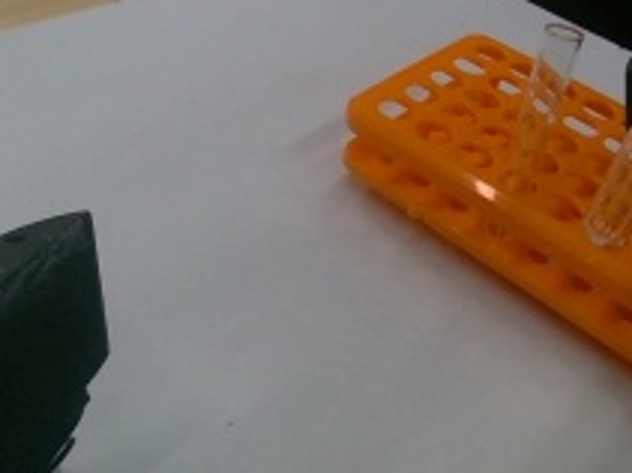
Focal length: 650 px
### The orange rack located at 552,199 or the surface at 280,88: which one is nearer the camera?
the orange rack located at 552,199

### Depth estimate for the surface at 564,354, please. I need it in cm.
27.7 centimetres

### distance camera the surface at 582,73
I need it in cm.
44.7 centimetres

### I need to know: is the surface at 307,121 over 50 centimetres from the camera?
no

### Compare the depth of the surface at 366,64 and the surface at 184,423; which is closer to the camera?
the surface at 184,423

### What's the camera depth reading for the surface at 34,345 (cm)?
7.5 centimetres

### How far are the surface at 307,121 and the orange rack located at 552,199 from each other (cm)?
15.3 centimetres

